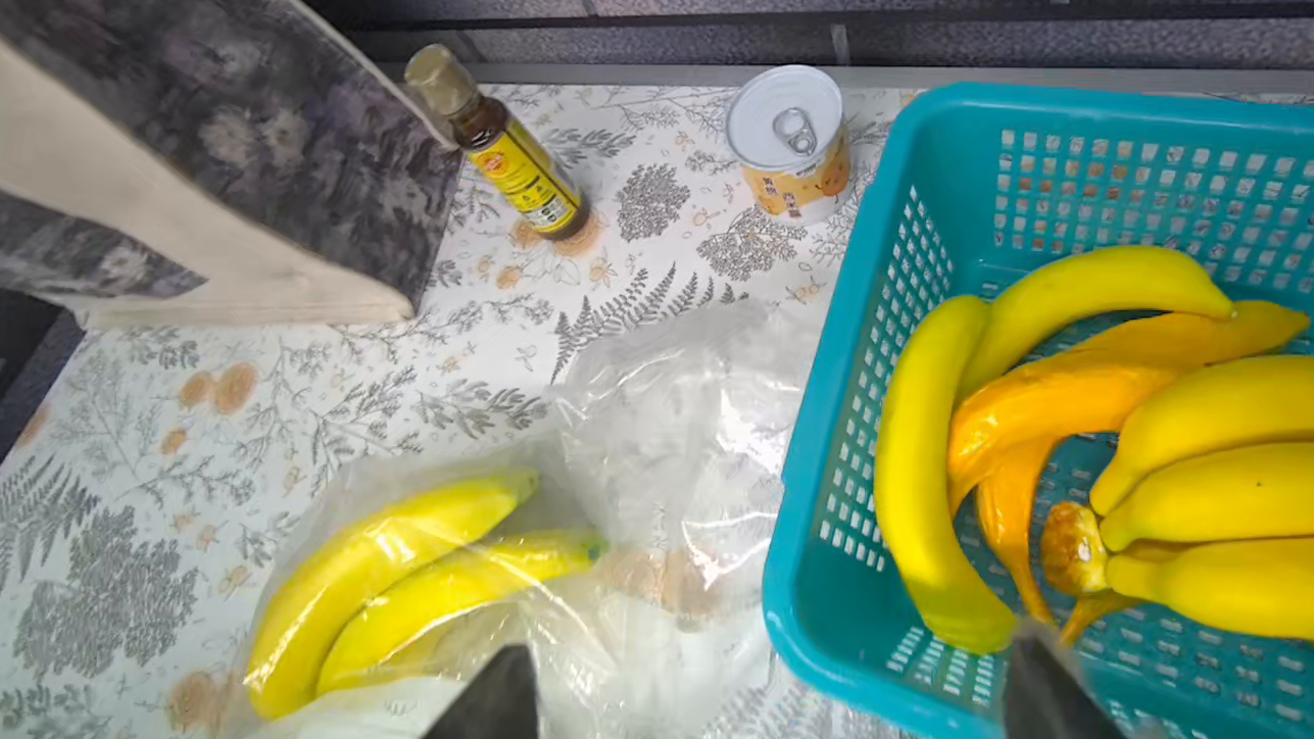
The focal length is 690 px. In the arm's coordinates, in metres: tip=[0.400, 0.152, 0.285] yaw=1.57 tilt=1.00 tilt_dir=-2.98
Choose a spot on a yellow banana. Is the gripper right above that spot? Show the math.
Yellow banana: at (1284, 490)
Where the gripper would land: (887, 695)
Offset right in the image ≈ 0.147 m
Offset up in the image ≈ 0.061 m
Image right, in the arm's axes = (cos(yaw), sin(yaw)) = (cos(1.57), sin(1.57)) = (0.001, 1.000)
Image up, in the arm's axes = (-sin(yaw), cos(yaw)) = (-1.000, 0.001)
Move = offset right × image right + offset up × image up = 0.147 × (0.001, 1.000) + 0.061 × (-1.000, 0.001) = (-0.061, 0.147) m
Goal = tip + move = (0.400, 0.152) + (-0.061, 0.147) = (0.339, 0.299) m
Length of the move = √((-0.061)² + 0.147²) = 0.159 m
Lined up (within 0.02 m)? 0.159 ≥ 0.02, so no
